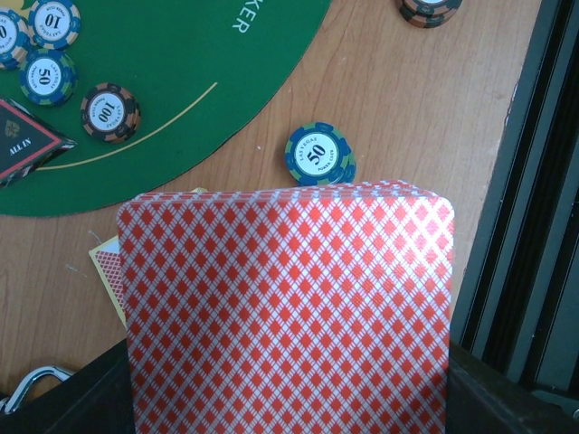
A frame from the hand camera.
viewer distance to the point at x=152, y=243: 66 millimetres
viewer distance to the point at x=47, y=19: 255 millimetres
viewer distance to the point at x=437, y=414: 70 millimetres
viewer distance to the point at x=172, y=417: 71 millimetres
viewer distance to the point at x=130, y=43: 252 millimetres
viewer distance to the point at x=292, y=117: 243 millimetres
